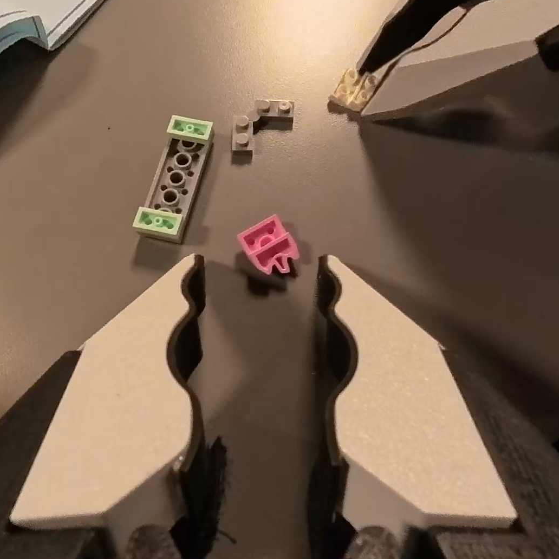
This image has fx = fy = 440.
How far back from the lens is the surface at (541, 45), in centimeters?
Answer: 12.4
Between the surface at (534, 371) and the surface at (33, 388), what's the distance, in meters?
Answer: 0.146
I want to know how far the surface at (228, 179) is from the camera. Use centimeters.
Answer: 16.9
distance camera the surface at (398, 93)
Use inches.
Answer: 6.3
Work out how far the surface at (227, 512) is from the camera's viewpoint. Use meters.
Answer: 0.127
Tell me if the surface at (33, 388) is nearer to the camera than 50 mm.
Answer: Nope
